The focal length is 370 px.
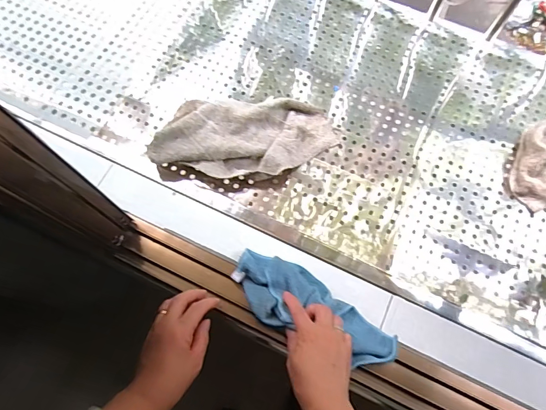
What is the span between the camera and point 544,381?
511mm

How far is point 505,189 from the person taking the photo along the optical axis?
0.596m

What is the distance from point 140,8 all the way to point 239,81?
0.875ft

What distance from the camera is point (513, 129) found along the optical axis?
631 millimetres

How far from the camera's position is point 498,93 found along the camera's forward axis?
65.6cm

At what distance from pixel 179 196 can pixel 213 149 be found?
0.095 metres

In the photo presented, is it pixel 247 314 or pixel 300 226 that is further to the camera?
pixel 300 226

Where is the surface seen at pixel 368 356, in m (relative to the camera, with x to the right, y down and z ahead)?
(0.125, 0.199, 0.486)

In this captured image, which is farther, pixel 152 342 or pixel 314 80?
pixel 314 80

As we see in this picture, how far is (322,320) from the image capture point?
0.472 meters

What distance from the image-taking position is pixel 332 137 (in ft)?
2.076

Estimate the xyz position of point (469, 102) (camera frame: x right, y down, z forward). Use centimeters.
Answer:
(35.4, -18.5, 65.7)

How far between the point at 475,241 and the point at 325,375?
331 mm

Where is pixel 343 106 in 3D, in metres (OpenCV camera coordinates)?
(0.125, -0.175, 0.654)

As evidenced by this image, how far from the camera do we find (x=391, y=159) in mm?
619

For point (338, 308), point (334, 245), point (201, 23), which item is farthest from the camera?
point (201, 23)

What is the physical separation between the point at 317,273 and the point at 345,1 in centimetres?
54.2

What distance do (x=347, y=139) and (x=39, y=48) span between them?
60.0cm

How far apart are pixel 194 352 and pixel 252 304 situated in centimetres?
10.5

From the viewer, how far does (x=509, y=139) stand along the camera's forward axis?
628 millimetres

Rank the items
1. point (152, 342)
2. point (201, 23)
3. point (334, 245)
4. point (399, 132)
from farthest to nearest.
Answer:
point (201, 23) > point (399, 132) > point (334, 245) > point (152, 342)

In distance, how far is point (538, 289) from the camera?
545 mm
